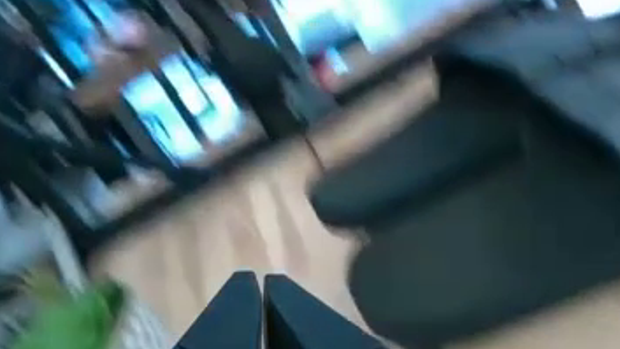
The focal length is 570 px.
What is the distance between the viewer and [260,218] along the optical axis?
69.8cm

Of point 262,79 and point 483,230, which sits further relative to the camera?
point 262,79

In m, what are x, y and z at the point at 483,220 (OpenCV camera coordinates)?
(0.094, 0.026, 0.333)

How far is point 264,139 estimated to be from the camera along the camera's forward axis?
860mm

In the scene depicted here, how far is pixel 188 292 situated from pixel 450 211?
1.245 feet

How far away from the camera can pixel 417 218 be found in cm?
36.1

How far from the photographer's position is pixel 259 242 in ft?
2.164

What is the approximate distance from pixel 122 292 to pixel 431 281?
29.8cm

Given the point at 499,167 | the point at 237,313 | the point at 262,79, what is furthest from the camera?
the point at 262,79

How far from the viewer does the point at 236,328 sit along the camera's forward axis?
0.078m

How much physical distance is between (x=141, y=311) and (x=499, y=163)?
0.323 m

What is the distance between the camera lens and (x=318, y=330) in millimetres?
80

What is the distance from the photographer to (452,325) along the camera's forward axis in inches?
11.02

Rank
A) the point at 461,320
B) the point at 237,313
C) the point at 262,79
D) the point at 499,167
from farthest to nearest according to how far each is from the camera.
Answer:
the point at 262,79 → the point at 499,167 → the point at 461,320 → the point at 237,313

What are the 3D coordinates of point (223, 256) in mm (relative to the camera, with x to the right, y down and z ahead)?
(-103, 97, 666)

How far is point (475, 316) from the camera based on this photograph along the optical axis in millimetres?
279

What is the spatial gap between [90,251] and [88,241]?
0.054 feet

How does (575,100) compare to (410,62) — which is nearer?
(575,100)

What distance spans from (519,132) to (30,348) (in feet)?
1.329

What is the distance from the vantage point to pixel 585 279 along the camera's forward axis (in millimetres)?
277

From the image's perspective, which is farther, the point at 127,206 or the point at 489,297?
the point at 127,206

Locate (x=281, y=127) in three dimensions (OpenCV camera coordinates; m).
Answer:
(-0.045, -0.070, 0.854)

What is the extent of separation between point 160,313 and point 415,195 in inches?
15.19
